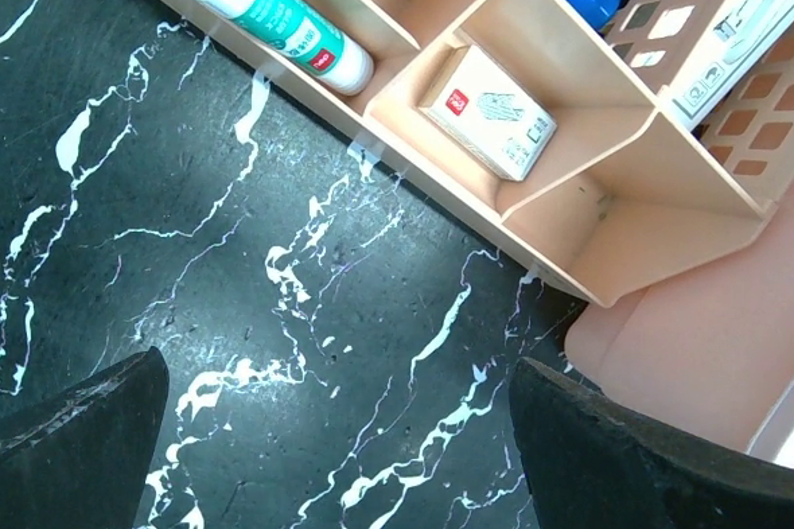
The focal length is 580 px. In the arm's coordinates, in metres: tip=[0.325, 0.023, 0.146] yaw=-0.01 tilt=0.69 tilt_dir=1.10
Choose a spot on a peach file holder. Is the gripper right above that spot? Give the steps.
Peach file holder: at (627, 209)
Going straight down, the gripper lands at: (243, 260)
Gap right in the picture ~ 0.206 m
Gap up in the picture ~ 0.017 m
Picture right, in the arm's axes = (cos(yaw), sin(yaw)) = (cos(-0.01), sin(-0.01)) = (1.000, -0.010)
Picture up, in the arm's axes = (-sin(yaw), cos(yaw)) = (0.010, 1.000)
Move = gap right * picture right + gap up * picture up = 0.206 * (1.000, -0.010) + 0.017 * (0.010, 1.000) = (0.206, 0.015) m
Target = tip + move = (0.325, 0.023) + (0.206, 0.015) = (0.531, 0.038) m
Length of the move = sqrt(0.206**2 + 0.015**2) = 0.207 m
Lined up (within 0.02 m)? 0.207 >= 0.02, so no
